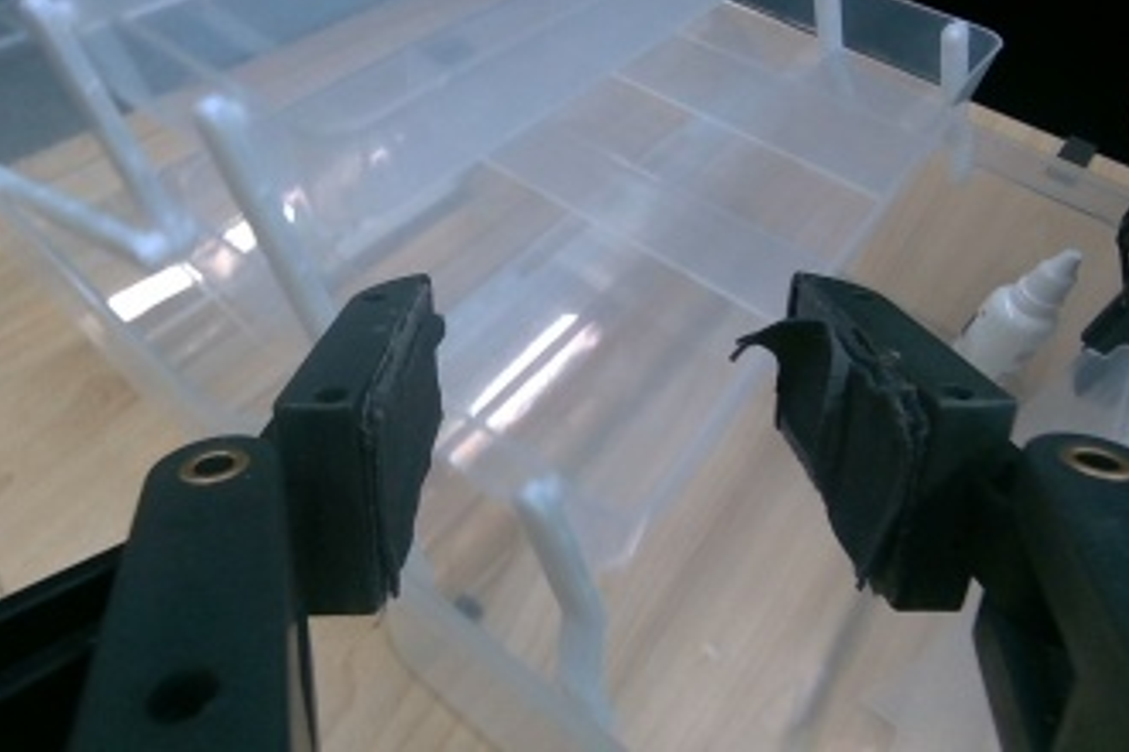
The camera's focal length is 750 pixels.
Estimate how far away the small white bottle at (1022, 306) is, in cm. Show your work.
True size ≈ 2.8 cm
Opposite edges: (998, 288), (1052, 329)
Size in pixels = √((1052 - 998)² + (329 - 288)²) = 68 px
Distance from the camera = focal length × true size / size in pixels = 750 × 2.8 / 68 = 30.9 cm
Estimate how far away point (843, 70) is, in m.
0.359
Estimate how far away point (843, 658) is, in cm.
27.8
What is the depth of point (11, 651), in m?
0.062
